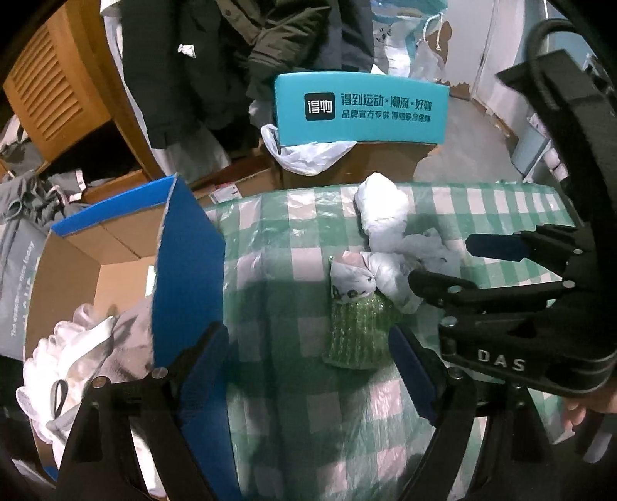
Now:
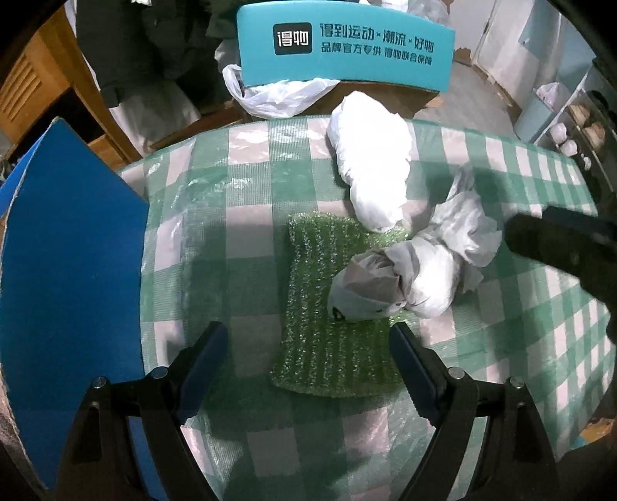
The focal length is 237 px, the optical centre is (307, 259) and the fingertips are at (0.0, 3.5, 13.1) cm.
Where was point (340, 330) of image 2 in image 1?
[365, 325]
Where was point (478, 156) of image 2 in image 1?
[460, 205]
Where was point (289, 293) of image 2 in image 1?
[334, 302]
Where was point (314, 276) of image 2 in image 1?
[349, 292]
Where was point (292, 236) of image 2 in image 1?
[334, 267]
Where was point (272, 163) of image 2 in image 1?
[319, 219]
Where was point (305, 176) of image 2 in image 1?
[341, 228]
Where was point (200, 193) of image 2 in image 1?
[273, 238]
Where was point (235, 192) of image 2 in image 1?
[295, 238]
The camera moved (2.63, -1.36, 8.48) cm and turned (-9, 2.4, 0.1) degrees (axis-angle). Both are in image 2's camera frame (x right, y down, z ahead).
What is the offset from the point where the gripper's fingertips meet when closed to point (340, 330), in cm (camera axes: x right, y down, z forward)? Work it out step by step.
Same point in image 1: (365, 325)
Lens distortion: small
With the camera's turn undone = (365, 325) rotated by (9, -2.4, -0.1) degrees = (353, 286)
Parallax in y = 286 - 330 = -44 px
Pixels from centre = 286 - 259 = 27 px
Depth = (focal length * move down - pixels from centre * move ahead) / parallax = (237 * (-1.36) - 27 * 8.48) / (-44) = (-322.32 - 228.96) / (-44) = -551.28 / (-44) = 12.5 cm
Right of the camera ~ 1.8 cm
Down from the camera ~ 3.9 cm
From the fingertips = (right, down, depth) - fingertips = (1.8, 3.9, 12.5) - (0.0, 3.5, 13.1) = (1.8, 0.4, -0.6) cm
Between the fingers? yes
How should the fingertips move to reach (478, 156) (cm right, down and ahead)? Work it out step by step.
Same point in image 1: (460, 205)
Lens distortion: too large to triangulate
Depth by eye ~ 16.7 cm
Right of the camera ~ 16.4 cm
Down from the camera ~ -9.9 cm
From the fingertips = (right, down, depth) - fingertips = (16.4, -9.9, 16.7) - (0.0, 3.5, 13.1) = (16.4, -13.4, 3.6) cm
Between the fingers? no
